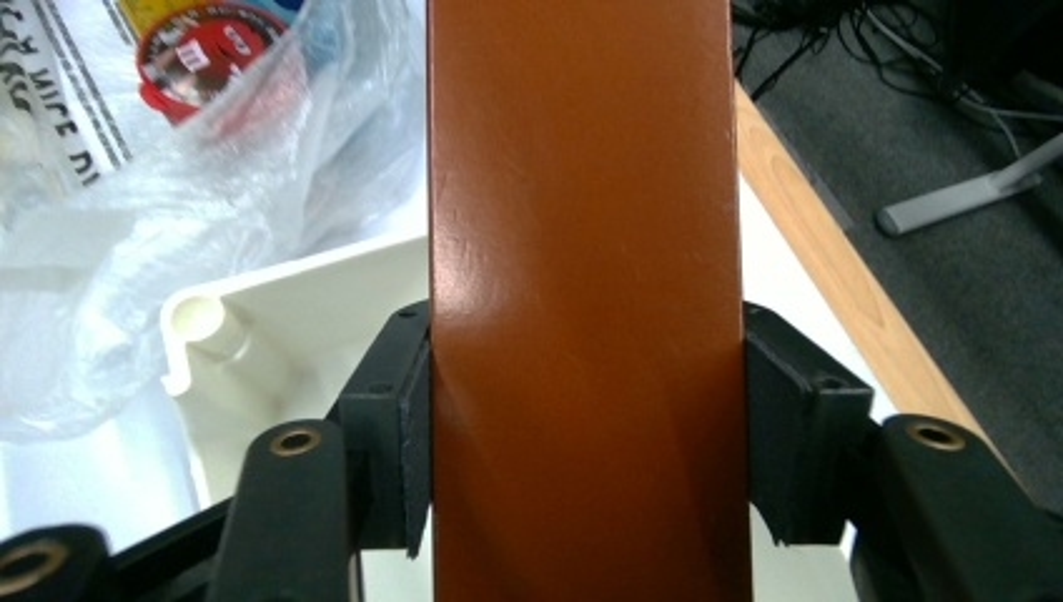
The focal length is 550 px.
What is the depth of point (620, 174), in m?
0.08
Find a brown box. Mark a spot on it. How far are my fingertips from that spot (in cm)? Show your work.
Where the fingertips would meet: pixel (573, 333), depth ≈ 11.2 cm
Brown box: pixel (577, 252), depth ≈ 8.2 cm
Forward = object depth - fingertip depth = 8.2 - 11.2 = -3.0 cm
Right of the fingertips ≈ -0.2 cm
Down from the fingertips ≈ -1.4 cm
Distance = √(forward² + right² + down²) = √((-3.0)² + (-0.2)² + (-1.4)²) = 3.3 cm
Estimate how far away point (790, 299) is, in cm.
32.6
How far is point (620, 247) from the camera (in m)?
0.08
